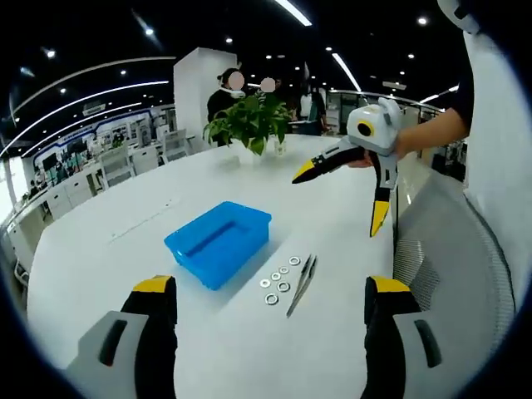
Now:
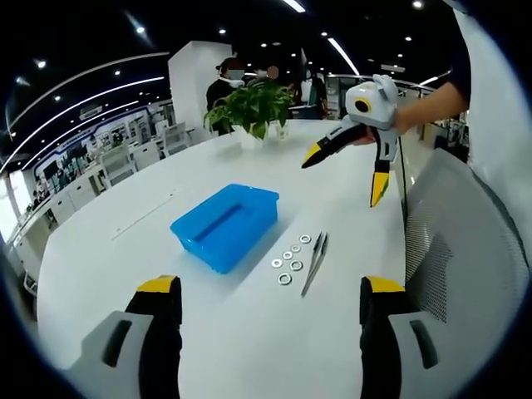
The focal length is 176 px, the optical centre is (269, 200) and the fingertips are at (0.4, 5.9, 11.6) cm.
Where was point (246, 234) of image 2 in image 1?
[237, 253]
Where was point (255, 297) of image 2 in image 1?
[243, 314]
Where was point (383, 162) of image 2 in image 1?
[384, 190]
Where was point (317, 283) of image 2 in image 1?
[304, 304]
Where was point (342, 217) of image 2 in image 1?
[333, 241]
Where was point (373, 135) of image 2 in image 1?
[371, 160]
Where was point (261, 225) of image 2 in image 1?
[252, 244]
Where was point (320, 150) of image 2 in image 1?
[313, 167]
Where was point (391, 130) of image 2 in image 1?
[391, 156]
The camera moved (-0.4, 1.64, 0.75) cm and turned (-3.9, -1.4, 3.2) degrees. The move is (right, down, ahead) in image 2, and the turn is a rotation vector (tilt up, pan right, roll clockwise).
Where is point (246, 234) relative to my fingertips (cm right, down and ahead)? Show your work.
Match in image 1: (237, 253)
Lens distortion: small
Without the rotation = (237, 253) rotated by (3.9, 1.4, -3.2) degrees = (245, 242)
Parallax in y = 242 - 234 = 8 px, too small to triangulate
Depth by eye ≈ 25.6 cm
Right of the camera ≈ -3.4 cm
Down from the camera ≈ 5.1 cm
From the fingertips = (right, down, depth) - fingertips = (-3.4, 5.1, 25.6) - (0.4, 5.9, 11.6) = (-3.8, -0.8, 14.0) cm
Would closing now pinch that exact spot? no
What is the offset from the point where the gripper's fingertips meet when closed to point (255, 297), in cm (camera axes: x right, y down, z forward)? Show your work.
Match in image 1: (243, 314)
Lens distortion: too large to triangulate
Depth by eye ≈ 19.9 cm
Right of the camera ≈ -1.7 cm
Down from the camera ≈ 12.3 cm
From the fingertips = (right, down, depth) - fingertips = (-1.7, 12.3, 19.9) - (0.4, 5.9, 11.6) = (-2.1, 6.4, 8.3) cm
Would closing now pinch that exact spot? no
